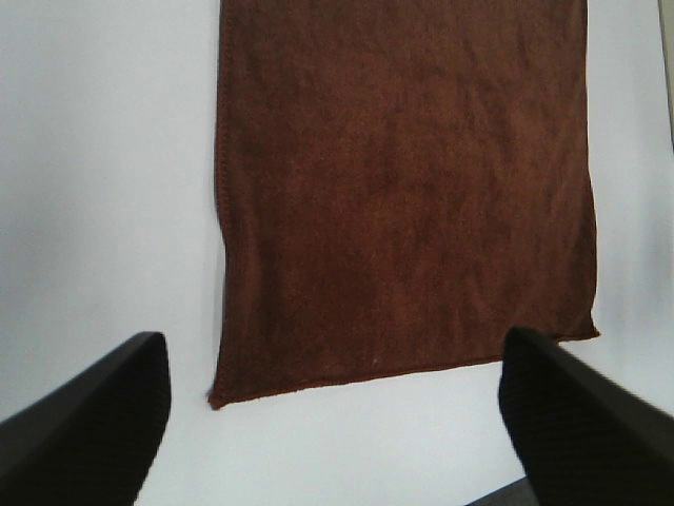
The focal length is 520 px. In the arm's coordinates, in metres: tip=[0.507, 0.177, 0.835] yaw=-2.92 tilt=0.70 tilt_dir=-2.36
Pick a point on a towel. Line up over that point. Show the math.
Towel: at (405, 190)
Going straight down, the gripper lands at: (171, 305)
Gap right in the picture ≈ 0.136 m
Gap up in the picture ≈ 0.052 m
Picture right, in the arm's axes = (cos(yaw), sin(yaw)) = (cos(-2.92), sin(-2.92)) = (-0.976, -0.220)
Picture up, in the arm's axes = (-sin(yaw), cos(yaw)) = (0.220, -0.976)
Move = gap right × picture right + gap up × picture up = 0.136 × (-0.976, -0.220) + 0.052 × (0.220, -0.976) = (-0.121, -0.081) m
Target = tip + move = (0.507, 0.177) + (-0.121, -0.081) = (0.386, 0.096) m
Distance to move = √((-0.121)² + (-0.081)²) = 0.146 m
Lined up before the move (within 0.02 m)? 0.146 ≥ 0.02, so no
